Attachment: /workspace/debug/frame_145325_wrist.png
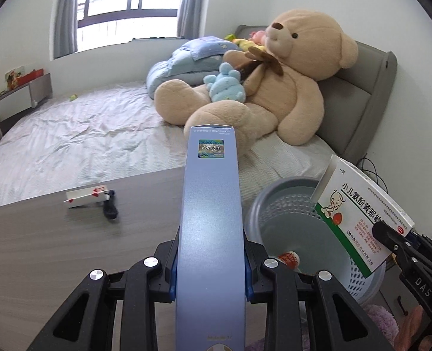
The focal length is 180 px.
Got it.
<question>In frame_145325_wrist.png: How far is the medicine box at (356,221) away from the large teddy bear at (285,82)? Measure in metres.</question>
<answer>0.753 meters</answer>
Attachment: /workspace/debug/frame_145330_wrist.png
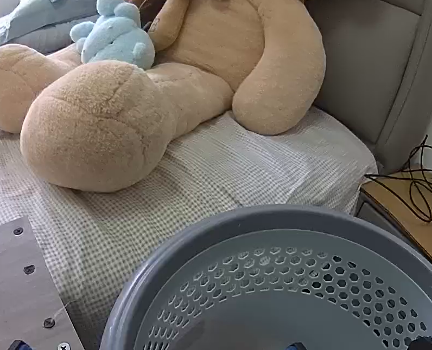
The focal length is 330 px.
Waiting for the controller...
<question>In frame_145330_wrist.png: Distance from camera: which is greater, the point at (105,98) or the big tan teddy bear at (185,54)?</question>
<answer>the big tan teddy bear at (185,54)</answer>
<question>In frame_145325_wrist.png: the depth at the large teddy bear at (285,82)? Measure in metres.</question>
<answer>0.712 meters</answer>
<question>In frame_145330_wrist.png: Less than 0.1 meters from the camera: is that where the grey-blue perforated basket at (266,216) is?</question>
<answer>no</answer>
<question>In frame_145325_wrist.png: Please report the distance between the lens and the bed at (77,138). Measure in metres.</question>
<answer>0.566 meters</answer>
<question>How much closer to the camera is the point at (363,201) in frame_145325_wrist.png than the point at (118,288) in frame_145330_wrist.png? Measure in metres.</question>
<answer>0.213 meters</answer>
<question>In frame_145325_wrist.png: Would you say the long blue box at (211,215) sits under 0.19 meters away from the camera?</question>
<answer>yes</answer>
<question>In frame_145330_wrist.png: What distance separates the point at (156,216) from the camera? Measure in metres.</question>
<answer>0.440 meters</answer>
